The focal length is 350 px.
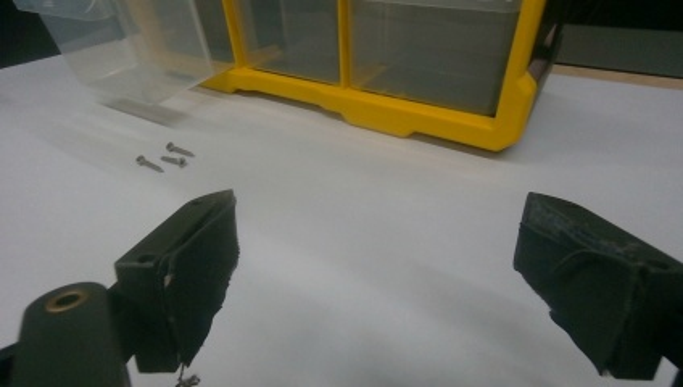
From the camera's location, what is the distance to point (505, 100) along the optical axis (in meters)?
0.214

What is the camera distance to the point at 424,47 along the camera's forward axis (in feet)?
0.768

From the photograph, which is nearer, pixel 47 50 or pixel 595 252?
pixel 595 252

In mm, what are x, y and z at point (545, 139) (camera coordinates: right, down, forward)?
(153, -40, 261)

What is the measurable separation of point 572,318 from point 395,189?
0.154 meters

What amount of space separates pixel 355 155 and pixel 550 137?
0.484 feet

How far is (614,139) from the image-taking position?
0.256 m

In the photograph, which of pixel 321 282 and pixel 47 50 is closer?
pixel 321 282

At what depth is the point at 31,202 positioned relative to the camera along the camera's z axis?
0.230m

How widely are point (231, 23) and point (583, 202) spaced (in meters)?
0.311

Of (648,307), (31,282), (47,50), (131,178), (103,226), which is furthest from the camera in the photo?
(47,50)

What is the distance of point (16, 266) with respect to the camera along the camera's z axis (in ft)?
0.612

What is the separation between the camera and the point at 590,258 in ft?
0.230

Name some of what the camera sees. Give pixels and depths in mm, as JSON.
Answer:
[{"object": "organiser", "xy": [419, 89], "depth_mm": 253}]

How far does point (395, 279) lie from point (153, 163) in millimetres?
201

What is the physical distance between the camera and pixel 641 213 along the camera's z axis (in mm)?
197

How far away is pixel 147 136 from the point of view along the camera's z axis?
294 millimetres

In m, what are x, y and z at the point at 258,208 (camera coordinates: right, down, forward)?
(-0.051, 0.010, 0.216)
